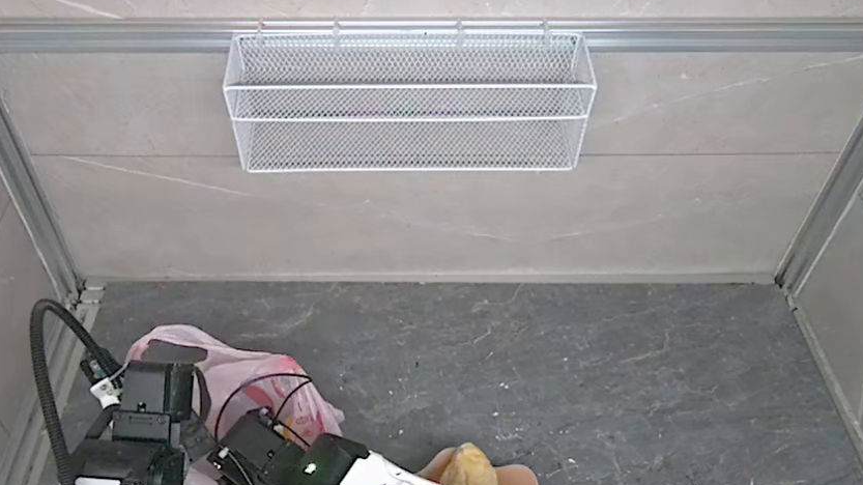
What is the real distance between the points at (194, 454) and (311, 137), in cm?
49.7
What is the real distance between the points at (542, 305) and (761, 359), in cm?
33.6
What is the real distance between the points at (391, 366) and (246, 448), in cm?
42.6
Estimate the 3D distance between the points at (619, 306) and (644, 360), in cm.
11.5
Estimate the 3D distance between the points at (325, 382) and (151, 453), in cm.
51.5
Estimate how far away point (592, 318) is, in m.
1.192
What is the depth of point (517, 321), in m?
1.185
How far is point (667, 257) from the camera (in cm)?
124.8
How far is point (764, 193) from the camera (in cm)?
115.4
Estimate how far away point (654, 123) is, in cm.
105.2
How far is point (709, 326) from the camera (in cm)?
118.2
